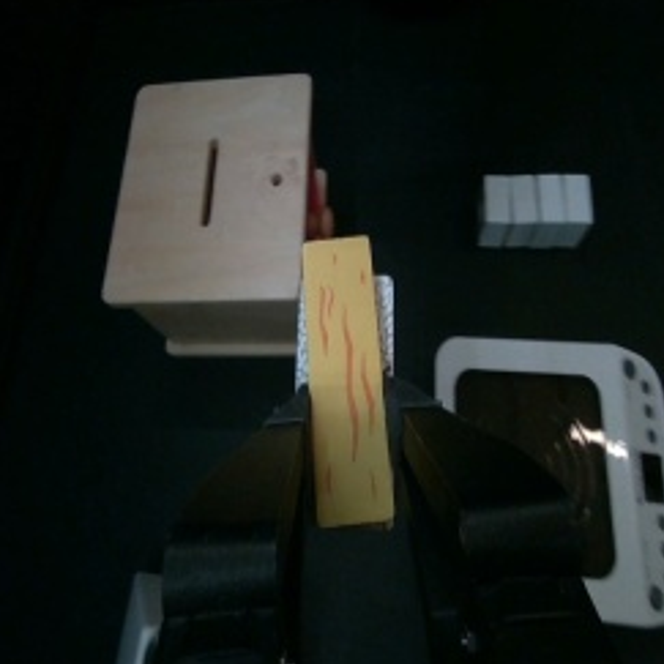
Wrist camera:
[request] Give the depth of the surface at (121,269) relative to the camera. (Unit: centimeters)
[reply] Approximately 28.2cm.
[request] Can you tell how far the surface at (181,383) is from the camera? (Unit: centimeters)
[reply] Approximately 37.5cm.
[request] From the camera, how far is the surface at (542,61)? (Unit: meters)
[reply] Approximately 0.406m.
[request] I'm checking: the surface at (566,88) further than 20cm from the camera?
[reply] Yes.
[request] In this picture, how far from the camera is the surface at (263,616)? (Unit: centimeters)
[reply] Approximately 7.0cm.
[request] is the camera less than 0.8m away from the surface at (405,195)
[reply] Yes.
